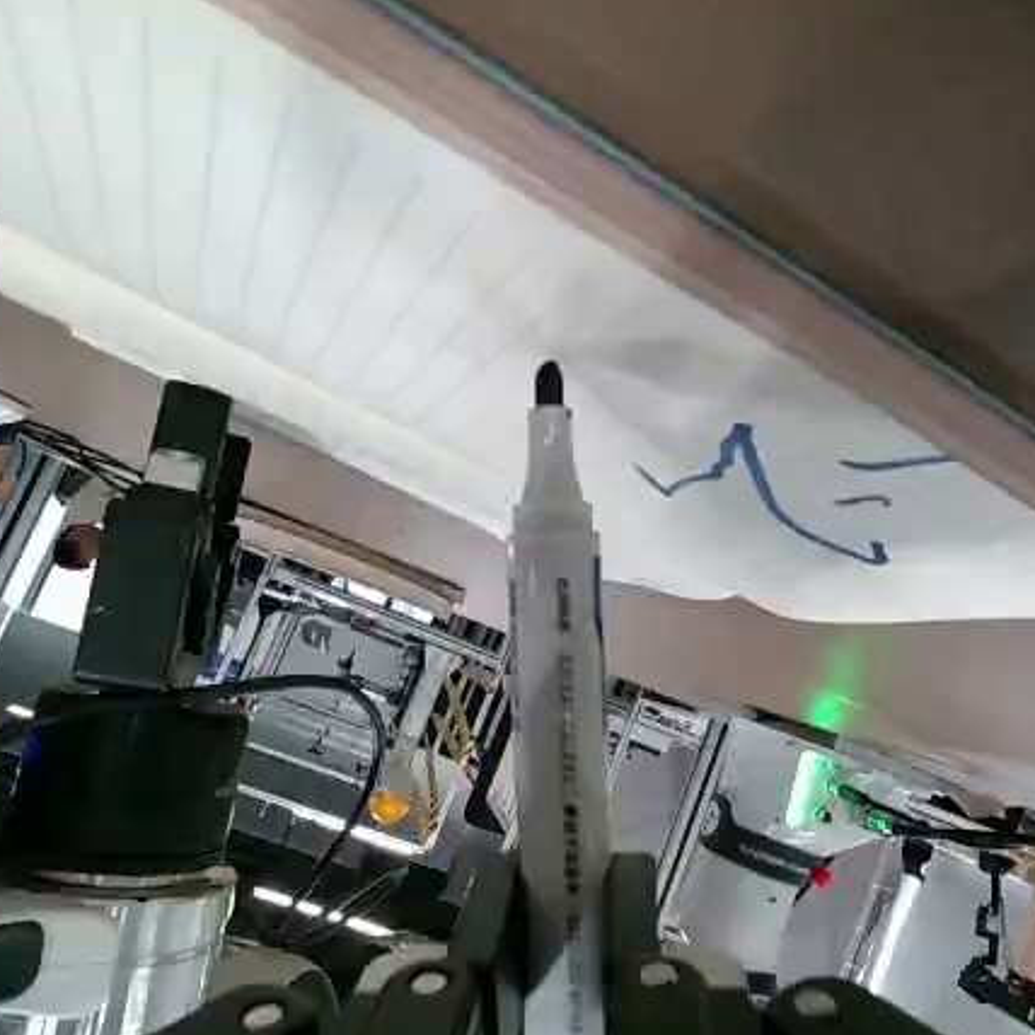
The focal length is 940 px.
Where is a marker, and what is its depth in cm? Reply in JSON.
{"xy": [554, 557], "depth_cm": 13.5}
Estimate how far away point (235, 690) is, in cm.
33.6
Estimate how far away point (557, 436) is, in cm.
13.9
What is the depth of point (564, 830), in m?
0.137
